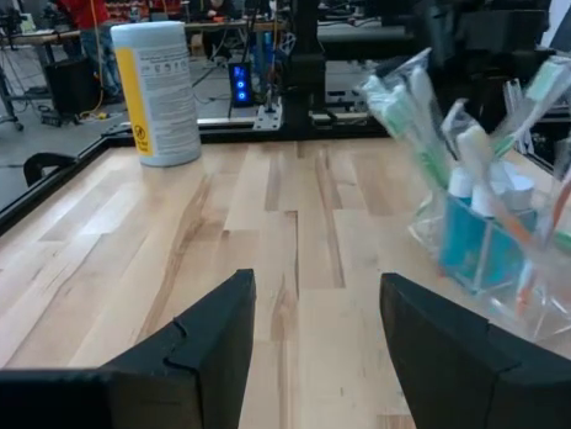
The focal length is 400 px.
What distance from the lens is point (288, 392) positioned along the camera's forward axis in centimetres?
27.8

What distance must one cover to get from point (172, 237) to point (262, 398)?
9.18 inches

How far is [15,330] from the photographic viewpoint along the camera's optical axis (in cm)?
33.9

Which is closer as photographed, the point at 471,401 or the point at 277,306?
the point at 471,401

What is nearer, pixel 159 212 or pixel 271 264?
pixel 271 264

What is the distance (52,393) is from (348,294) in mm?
350

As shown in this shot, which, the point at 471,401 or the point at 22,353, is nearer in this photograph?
the point at 471,401

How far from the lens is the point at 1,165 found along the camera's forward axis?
254.2cm

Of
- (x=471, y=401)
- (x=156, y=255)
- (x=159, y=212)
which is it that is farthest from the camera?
(x=159, y=212)

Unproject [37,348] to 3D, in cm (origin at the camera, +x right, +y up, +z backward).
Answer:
(-20.4, -11.0, -32.1)

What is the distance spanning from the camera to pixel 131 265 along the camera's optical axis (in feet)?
1.347

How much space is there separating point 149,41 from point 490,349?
22.43 inches

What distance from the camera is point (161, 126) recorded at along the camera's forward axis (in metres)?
0.594

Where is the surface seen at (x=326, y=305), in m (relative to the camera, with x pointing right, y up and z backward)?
(0.037, -0.082, -0.359)

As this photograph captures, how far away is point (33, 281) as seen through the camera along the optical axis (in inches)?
15.47

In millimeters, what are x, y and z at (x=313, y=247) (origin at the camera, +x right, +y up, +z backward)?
(29, -35, -429)

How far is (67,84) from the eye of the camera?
10.670ft

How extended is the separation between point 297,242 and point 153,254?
0.155 m

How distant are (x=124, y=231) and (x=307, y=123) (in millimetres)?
399

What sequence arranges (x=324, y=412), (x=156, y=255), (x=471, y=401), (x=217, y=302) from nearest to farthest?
(x=471, y=401) < (x=217, y=302) < (x=324, y=412) < (x=156, y=255)

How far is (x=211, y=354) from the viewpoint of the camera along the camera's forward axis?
65 millimetres

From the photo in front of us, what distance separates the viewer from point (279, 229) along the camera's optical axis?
0.454 meters

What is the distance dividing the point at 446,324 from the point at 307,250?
1.147 feet
